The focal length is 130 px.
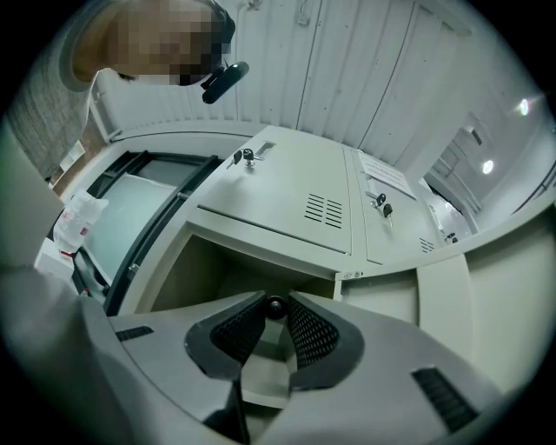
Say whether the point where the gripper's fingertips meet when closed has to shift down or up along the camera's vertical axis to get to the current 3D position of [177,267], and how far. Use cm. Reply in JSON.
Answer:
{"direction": "down", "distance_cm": 3.2}

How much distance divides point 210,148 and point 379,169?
6.040 feet

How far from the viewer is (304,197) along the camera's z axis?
9.25 inches

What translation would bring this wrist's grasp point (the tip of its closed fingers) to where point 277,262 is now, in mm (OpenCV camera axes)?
(5, 4, 82)

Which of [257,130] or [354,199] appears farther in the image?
[257,130]

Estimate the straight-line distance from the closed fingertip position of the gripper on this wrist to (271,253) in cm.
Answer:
7.3

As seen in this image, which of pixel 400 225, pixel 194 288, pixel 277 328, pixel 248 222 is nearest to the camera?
pixel 248 222

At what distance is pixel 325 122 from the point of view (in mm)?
1145

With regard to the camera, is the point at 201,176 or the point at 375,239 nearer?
the point at 375,239

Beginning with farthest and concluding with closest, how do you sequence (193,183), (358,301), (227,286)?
(193,183)
(227,286)
(358,301)

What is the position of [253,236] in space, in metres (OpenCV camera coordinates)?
(-0.036, 0.018, 0.184)

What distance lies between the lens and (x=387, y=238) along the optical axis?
206 mm

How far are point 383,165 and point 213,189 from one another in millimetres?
556

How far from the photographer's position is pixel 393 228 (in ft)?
0.727

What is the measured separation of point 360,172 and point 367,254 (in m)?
0.253

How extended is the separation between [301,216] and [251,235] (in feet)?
0.277

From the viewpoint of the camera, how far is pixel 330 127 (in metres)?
1.179

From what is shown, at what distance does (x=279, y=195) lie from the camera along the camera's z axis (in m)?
0.230

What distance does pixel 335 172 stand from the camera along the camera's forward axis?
11.74 inches

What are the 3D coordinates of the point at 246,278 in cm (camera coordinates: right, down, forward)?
(-13.8, 23.1, 52.9)

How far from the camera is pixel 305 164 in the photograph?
0.975ft

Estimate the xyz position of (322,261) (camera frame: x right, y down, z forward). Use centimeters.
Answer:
(6.1, 5.1, 17.3)

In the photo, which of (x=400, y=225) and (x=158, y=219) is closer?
(x=400, y=225)

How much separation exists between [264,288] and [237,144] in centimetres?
154.2

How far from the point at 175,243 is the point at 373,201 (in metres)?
0.395

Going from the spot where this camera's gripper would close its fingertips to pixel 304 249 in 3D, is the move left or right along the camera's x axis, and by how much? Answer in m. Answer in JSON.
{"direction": "right", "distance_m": 0.044}

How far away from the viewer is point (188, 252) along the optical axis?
0.794ft
